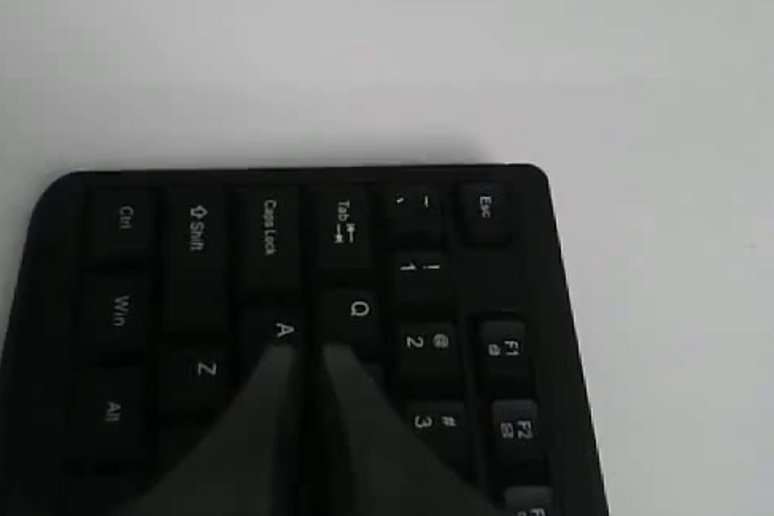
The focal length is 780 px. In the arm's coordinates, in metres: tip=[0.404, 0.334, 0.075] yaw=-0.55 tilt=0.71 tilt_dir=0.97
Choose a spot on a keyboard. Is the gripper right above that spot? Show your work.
Keyboard: pixel (162, 278)
Going straight down, the gripper lands at: (280, 471)
Error right in the picture: about -0.031 m
Error up in the picture: about 0.045 m
Picture right, in the arm's axes = (cos(yaw), sin(yaw)) = (cos(-0.55), sin(-0.55)) = (0.853, -0.523)
Picture up, in the arm's axes = (-sin(yaw), cos(yaw)) = (0.523, 0.853)
Move = error right * picture right + error up * picture up = -0.031 * (0.853, -0.523) + 0.045 * (0.523, 0.853) = (-0.003, 0.055) m
Goal = tip + move = (0.404, 0.334) + (-0.003, 0.055) = (0.401, 0.389) m
Length of the move = sqrt((-0.003)^2 + 0.055^2) = 0.055 m
Lined up (within 0.02 m)? 0.055 >= 0.02, so no
